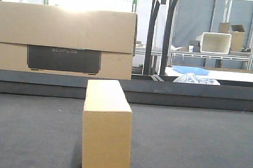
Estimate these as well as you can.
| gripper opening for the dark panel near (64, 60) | 72 mm |
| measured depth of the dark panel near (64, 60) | 1025 mm |
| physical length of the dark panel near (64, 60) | 239 mm |
